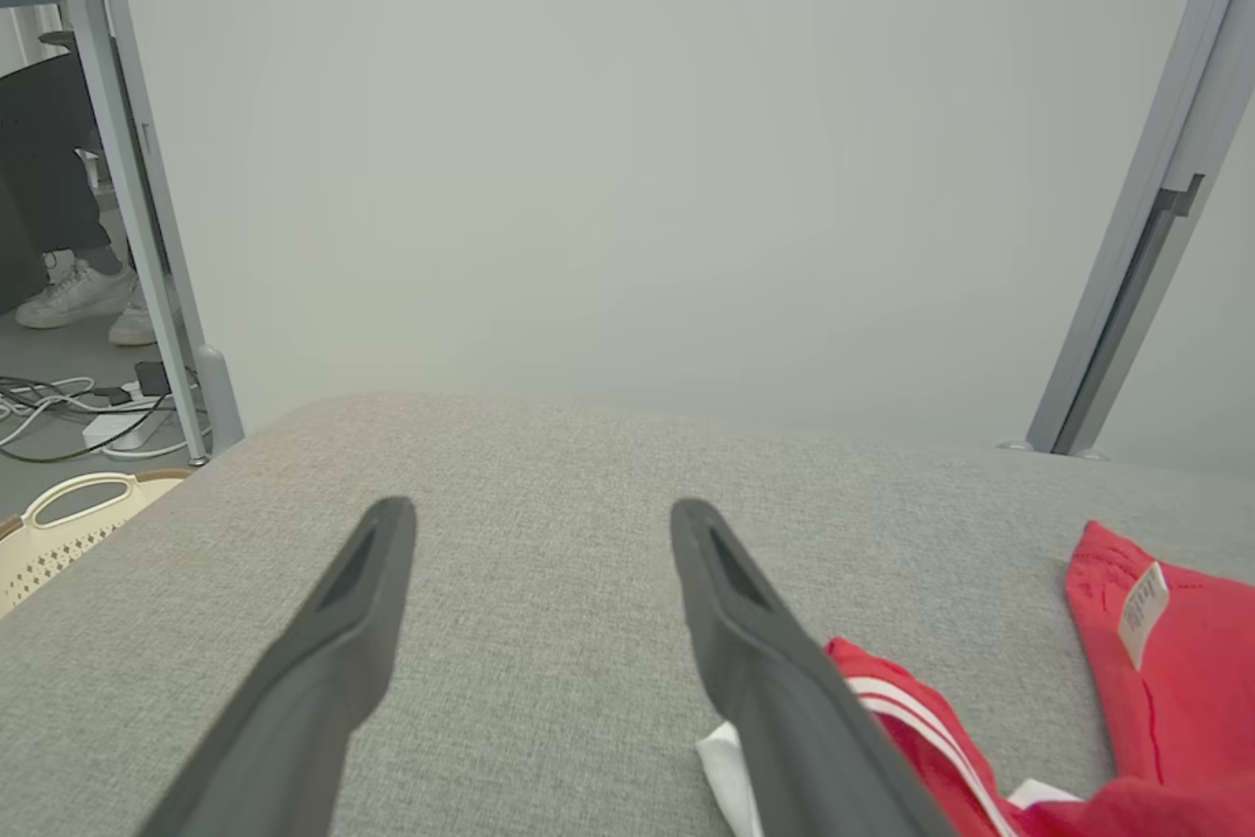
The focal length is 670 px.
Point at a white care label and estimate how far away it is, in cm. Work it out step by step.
Pixel: (1149, 596)
Opposite edges: (1126, 648), (1160, 569)
Apparent span = √((1160 − 1126)² + (648 − 569)²) = 86 px
Physical span ≈ 3.0 cm
Depth = focal length × physical span ÷ apparent span = 670 × 3.0 ÷ 86 = 23.4 cm
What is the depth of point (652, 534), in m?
0.31
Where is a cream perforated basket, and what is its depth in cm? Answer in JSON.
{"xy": [26, 550], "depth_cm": 69.9}
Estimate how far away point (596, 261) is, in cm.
68.7
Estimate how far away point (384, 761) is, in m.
0.21
